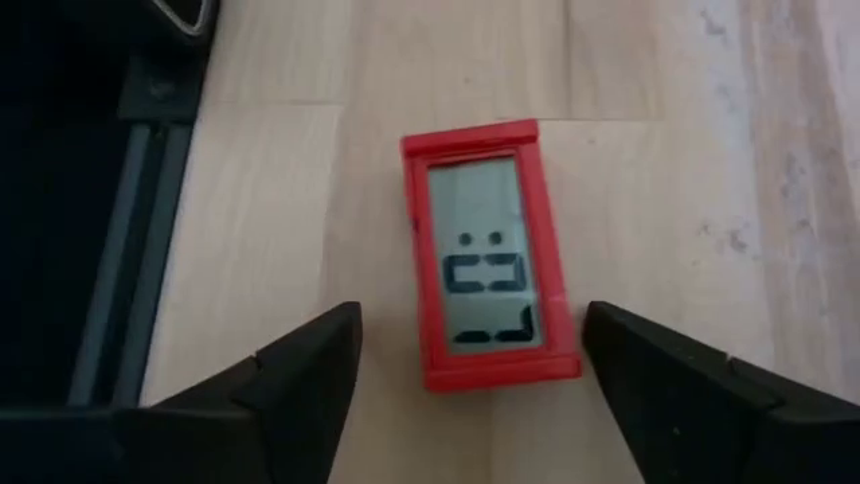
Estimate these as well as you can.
Can the hand, opened 2 cm, get around the red timer at 487,253?
A: No
B: Yes
Answer: A
What size is the red timer at 487,253 along its longest edge?
A: 6.2 cm
B: 3.6 cm
Answer: A
